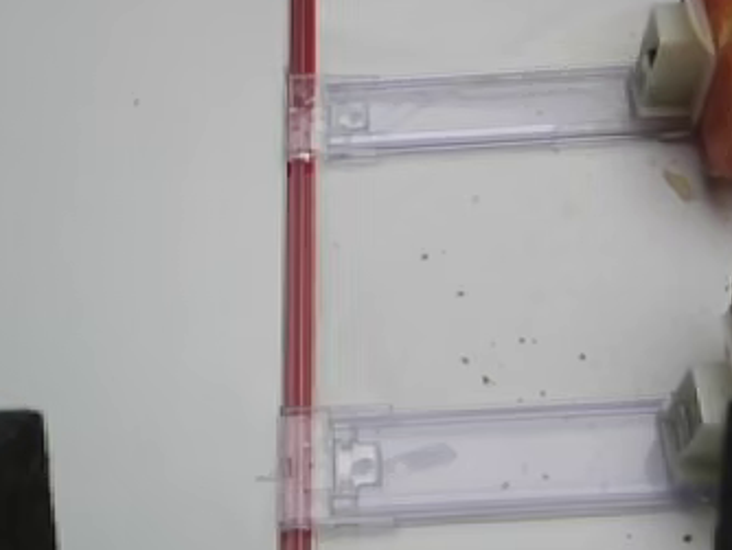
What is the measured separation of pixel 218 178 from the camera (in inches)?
15.78

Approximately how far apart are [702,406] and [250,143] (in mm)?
195

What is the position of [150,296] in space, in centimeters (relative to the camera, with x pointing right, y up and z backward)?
(-7.6, -0.8, -37.8)

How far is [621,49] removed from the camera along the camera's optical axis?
0.42 m

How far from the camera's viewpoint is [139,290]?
380mm

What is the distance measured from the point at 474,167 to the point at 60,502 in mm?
184

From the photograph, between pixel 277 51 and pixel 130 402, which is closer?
pixel 130 402

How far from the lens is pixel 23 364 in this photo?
368 millimetres

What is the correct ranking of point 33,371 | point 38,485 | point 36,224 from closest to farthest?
point 38,485 < point 33,371 < point 36,224

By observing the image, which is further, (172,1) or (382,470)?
(172,1)

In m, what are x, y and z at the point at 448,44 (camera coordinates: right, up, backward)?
(0.033, 0.092, -0.426)

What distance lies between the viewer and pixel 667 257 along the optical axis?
37.4 centimetres

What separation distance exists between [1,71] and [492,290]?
0.22 metres

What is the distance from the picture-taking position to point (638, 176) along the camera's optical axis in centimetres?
39.1

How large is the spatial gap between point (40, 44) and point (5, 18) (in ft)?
0.08

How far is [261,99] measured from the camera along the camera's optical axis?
1.372 feet

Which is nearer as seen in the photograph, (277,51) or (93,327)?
(93,327)

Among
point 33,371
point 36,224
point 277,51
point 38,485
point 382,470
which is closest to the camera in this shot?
point 38,485

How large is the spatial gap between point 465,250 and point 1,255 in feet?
0.55

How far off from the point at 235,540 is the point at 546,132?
18.6cm

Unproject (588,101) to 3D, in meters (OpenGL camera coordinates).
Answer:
(0.085, 0.066, -0.408)

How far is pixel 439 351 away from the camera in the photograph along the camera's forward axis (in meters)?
0.36

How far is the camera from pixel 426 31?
43.0cm
